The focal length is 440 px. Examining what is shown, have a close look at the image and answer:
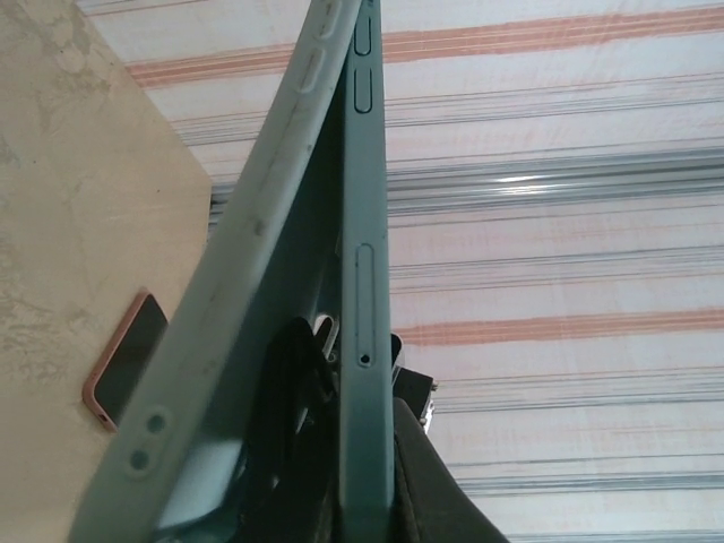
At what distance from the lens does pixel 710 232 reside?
2.394ft

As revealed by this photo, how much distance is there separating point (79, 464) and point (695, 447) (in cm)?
78.0

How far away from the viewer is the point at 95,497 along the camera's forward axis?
5.6 centimetres

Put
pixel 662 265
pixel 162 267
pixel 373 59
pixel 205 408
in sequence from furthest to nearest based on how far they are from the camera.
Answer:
pixel 662 265, pixel 162 267, pixel 373 59, pixel 205 408

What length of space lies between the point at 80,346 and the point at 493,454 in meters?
0.555

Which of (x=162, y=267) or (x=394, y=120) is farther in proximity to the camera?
(x=394, y=120)

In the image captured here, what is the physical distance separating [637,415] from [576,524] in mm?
181

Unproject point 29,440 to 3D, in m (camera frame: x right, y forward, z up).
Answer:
(-0.261, 0.348, -0.137)

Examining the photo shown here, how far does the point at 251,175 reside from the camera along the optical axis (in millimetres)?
71

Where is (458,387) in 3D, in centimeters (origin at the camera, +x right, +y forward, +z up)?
(15.6, 68.1, -18.3)

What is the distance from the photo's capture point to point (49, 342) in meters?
0.374

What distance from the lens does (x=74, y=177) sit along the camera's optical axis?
0.417 meters

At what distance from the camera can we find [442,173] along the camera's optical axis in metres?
0.758

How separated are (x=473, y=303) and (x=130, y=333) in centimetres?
50.0

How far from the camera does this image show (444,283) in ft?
2.412

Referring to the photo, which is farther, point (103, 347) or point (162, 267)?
point (162, 267)

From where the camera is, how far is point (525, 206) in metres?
0.769

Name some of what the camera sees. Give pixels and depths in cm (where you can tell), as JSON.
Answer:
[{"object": "paler phone case", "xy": [256, 294]}, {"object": "orange-cased phone", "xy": [122, 360], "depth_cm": 45.9}, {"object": "darker teal phone", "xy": [364, 283], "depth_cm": 7.6}]
